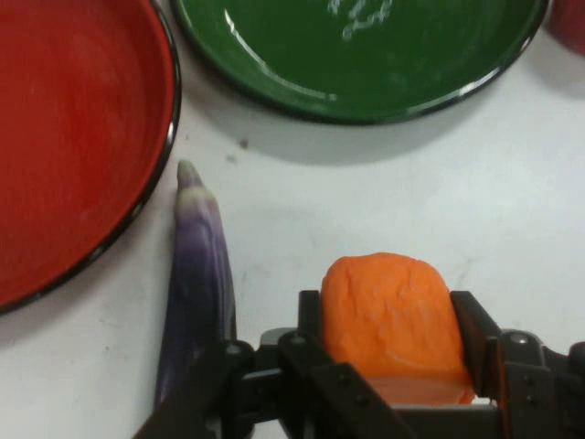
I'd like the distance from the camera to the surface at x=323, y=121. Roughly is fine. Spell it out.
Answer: Twenty-nine centimetres
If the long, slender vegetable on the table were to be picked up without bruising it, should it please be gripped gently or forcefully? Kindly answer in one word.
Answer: Gently
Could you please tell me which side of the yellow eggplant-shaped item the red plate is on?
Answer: The eggplant-shaped item is actually purple, and the red plate is to its left.
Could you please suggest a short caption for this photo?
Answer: Gripper holding an orange object near plates
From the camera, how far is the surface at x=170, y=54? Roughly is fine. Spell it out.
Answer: Twenty-nine centimetres
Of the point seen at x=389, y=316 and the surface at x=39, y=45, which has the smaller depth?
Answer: The point seen at x=389, y=316
